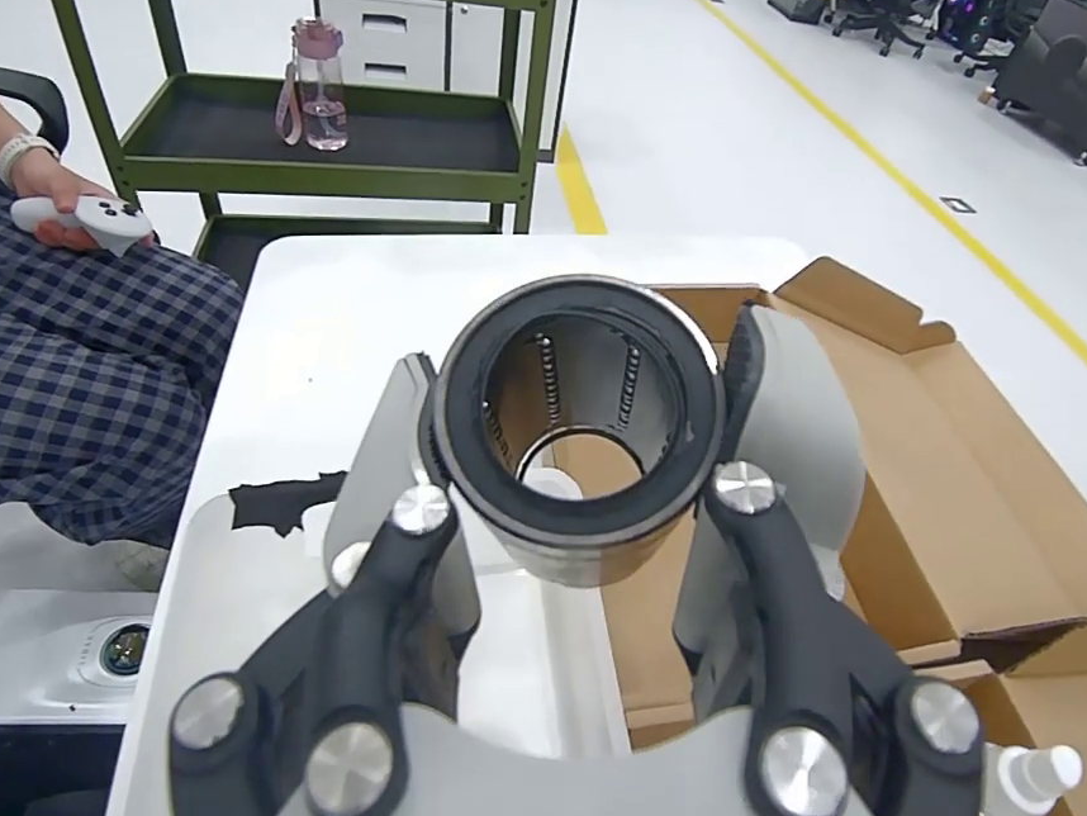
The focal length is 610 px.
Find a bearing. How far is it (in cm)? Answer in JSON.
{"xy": [588, 542], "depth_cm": 9.6}
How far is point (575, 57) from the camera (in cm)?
280.0
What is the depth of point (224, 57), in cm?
225.7
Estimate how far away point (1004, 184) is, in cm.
260.8
